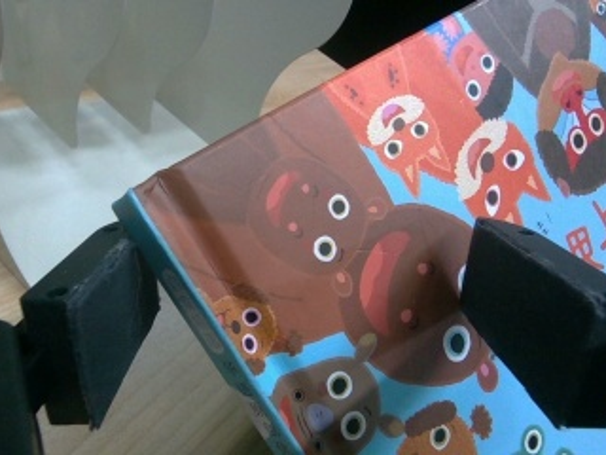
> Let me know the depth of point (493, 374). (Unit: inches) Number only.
4.0
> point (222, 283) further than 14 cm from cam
no
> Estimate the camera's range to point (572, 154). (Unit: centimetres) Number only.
13.4
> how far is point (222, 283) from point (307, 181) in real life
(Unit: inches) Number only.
1.1
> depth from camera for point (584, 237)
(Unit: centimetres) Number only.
13.3
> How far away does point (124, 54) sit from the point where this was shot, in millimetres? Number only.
245
